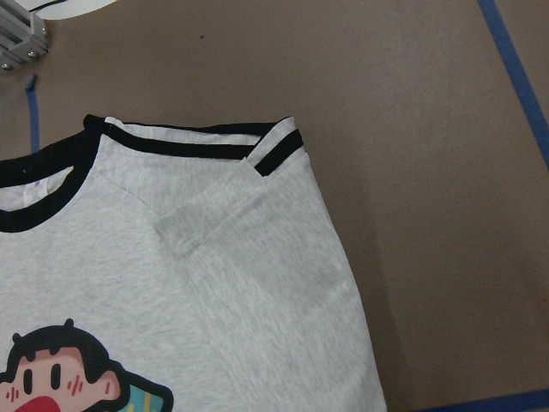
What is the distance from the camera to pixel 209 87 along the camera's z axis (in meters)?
0.337

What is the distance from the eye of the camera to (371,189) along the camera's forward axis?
28.0 cm

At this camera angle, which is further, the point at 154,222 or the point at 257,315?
the point at 154,222

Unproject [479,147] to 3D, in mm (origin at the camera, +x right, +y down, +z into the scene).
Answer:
(137, -39, 265)

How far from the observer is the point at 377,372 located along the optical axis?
0.253 meters

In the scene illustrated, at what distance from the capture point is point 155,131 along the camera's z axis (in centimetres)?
33.4

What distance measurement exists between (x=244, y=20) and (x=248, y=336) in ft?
0.849

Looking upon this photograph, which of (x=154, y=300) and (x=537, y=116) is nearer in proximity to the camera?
(x=537, y=116)

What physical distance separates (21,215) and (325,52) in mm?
304

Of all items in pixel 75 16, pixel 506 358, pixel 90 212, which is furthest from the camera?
pixel 75 16

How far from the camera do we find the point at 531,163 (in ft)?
0.834

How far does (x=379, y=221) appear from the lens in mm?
274

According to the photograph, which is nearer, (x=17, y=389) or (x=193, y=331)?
(x=193, y=331)

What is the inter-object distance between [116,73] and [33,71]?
101mm

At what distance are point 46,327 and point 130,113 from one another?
0.196 meters

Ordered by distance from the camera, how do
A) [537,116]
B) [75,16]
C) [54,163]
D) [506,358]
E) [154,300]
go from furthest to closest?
[75,16] > [54,163] > [154,300] > [537,116] > [506,358]

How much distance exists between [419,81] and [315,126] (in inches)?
3.17

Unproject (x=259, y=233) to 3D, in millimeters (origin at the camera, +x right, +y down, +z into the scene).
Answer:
(-11, 20, 278)

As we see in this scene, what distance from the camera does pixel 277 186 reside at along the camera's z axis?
0.891 feet

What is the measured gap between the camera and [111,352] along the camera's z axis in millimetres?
310

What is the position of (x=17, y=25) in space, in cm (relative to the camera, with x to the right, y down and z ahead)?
(-23.6, -16.4, 36.1)

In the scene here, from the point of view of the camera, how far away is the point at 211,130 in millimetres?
327

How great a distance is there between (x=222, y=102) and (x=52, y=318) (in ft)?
0.754
